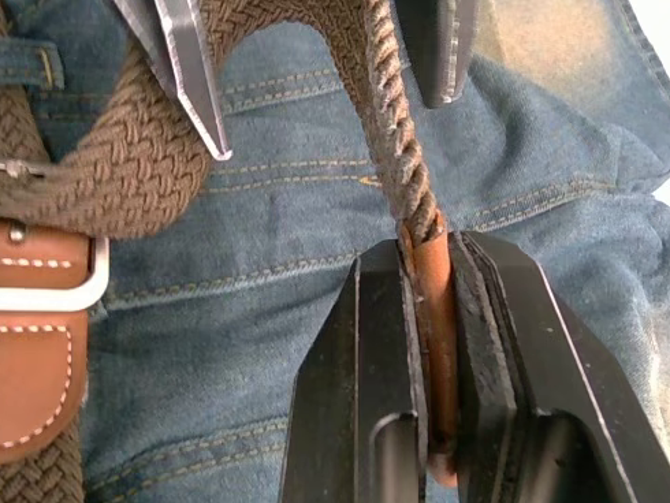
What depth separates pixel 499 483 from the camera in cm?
6.4

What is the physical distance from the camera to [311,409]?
0.205ft

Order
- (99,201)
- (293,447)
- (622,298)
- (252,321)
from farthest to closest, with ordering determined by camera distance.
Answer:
(622,298) > (252,321) > (99,201) > (293,447)

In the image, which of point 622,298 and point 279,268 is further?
point 622,298

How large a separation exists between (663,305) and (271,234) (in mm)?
184

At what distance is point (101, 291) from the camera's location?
14.1 cm

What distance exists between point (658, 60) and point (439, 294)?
1.240 ft

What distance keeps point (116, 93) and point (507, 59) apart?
224 millimetres

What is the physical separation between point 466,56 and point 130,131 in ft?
0.241

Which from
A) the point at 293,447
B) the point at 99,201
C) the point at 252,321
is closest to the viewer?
the point at 293,447

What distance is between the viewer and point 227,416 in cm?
15.1

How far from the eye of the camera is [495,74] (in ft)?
0.865

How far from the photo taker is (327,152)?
20.3cm

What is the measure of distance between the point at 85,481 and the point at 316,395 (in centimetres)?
10.4

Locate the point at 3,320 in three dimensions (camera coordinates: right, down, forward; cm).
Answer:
(-7.5, 1.6, 12.7)

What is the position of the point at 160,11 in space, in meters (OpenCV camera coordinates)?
(-0.030, -0.041, 0.094)

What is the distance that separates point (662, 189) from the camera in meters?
0.308

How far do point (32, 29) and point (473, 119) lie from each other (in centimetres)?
17.0

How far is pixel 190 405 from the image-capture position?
149 mm

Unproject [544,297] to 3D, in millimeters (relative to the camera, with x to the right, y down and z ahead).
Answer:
(28, 6, 70)

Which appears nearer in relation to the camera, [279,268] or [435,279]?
[435,279]

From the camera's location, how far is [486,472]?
0.208 feet
